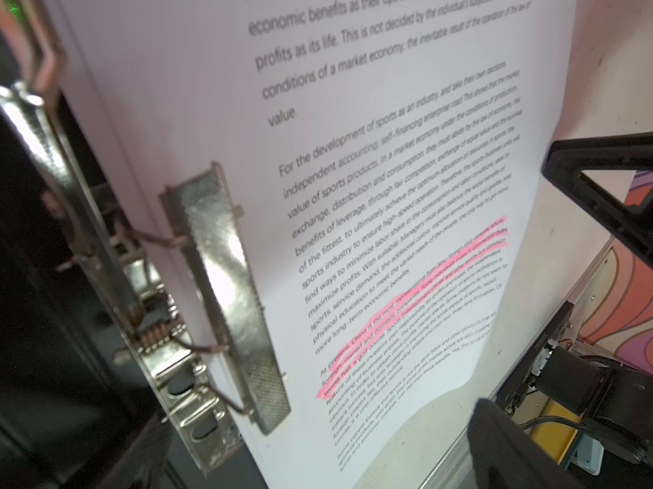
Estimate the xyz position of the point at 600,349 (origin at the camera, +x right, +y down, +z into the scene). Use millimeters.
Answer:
(569, 203, 741)

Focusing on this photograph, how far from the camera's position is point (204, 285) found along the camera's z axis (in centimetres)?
6.7

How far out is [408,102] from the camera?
0.388 ft

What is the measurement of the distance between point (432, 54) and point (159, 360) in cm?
12.4

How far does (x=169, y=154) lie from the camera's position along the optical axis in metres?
0.073

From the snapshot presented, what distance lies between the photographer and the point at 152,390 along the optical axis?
9.2cm

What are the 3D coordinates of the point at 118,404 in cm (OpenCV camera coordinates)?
(-5.5, 3.9, 8.9)

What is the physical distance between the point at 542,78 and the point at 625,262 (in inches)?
24.80

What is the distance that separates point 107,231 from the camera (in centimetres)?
7.0

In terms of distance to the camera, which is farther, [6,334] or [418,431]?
[418,431]

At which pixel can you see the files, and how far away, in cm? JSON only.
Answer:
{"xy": [350, 170], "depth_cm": 11.2}

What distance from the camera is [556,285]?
0.423m

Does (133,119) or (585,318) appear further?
(585,318)

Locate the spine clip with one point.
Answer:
[213, 290]

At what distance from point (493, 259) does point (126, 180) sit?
22.2 cm

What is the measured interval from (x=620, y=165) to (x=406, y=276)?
13.5cm

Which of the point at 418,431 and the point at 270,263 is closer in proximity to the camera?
the point at 270,263

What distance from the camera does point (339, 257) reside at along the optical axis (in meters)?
0.125

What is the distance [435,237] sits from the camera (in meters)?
0.167
